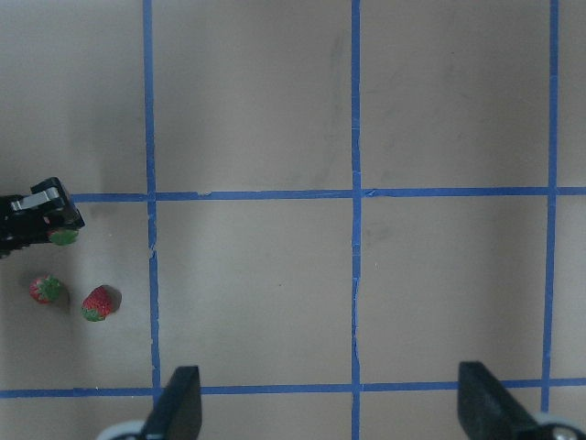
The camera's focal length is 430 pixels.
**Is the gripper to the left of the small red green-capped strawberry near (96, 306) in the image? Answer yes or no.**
No.

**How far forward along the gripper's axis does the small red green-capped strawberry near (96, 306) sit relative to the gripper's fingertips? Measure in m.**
0.315 metres.

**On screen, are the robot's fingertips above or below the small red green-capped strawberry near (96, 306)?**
Below.

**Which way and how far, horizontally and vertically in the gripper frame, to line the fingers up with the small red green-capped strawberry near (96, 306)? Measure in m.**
0.241 metres to the left, 0.073 metres down.

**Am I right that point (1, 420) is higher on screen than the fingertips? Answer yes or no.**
No.

